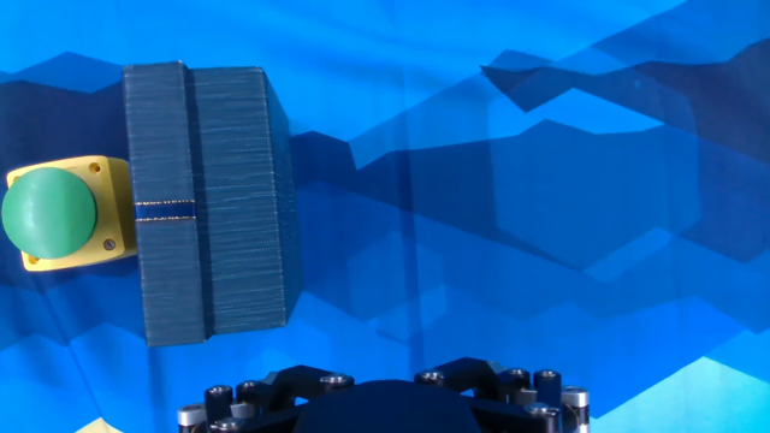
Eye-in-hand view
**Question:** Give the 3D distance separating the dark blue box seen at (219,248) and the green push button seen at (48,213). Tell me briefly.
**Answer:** Around 137 millimetres.

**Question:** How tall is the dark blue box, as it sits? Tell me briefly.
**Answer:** I'd say 151 millimetres.

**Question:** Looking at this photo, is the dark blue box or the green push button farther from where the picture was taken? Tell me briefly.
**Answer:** I think the green push button.

